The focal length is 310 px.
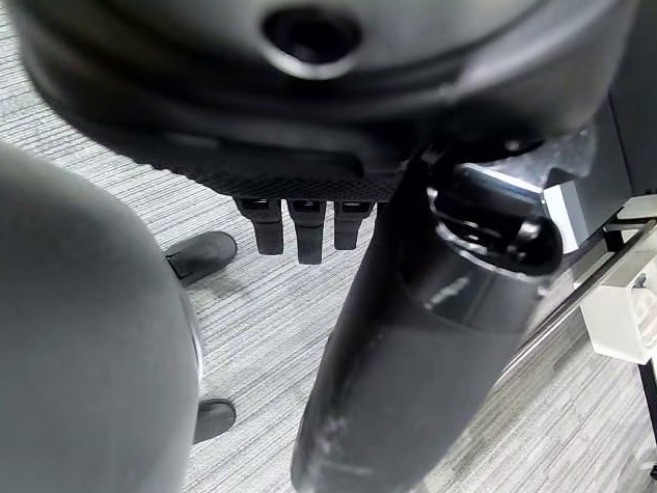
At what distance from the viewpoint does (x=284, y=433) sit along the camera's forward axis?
0.620 m

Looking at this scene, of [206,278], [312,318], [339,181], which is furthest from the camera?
[312,318]

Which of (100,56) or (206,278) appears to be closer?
(100,56)

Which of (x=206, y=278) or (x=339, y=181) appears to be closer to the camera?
(x=339, y=181)

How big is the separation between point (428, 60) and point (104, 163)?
1.962 ft

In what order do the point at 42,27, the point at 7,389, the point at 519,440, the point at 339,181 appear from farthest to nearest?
the point at 519,440 > the point at 7,389 > the point at 339,181 > the point at 42,27

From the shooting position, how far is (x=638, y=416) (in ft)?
3.604

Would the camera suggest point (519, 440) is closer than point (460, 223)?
No

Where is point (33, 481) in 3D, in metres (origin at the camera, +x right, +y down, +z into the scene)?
(-0.111, 0.088, 0.118)

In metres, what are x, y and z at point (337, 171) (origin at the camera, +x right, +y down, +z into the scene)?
(0.002, -0.016, 0.068)

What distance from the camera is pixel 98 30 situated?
0.045 meters

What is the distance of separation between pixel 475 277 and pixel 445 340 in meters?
0.016

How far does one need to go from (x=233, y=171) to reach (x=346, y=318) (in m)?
0.045

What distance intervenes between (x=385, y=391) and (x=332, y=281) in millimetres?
583

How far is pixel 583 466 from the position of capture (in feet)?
3.221

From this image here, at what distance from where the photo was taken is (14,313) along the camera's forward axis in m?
0.136

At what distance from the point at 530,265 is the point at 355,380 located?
0.160ft

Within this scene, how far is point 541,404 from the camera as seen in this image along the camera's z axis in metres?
0.895

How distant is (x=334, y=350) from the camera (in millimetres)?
87

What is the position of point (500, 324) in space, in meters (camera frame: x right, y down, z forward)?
(0.035, 0.016, 0.062)

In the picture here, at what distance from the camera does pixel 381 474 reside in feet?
0.290

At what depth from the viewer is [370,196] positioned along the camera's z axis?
8.2cm

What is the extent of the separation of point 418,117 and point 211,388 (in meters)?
0.624
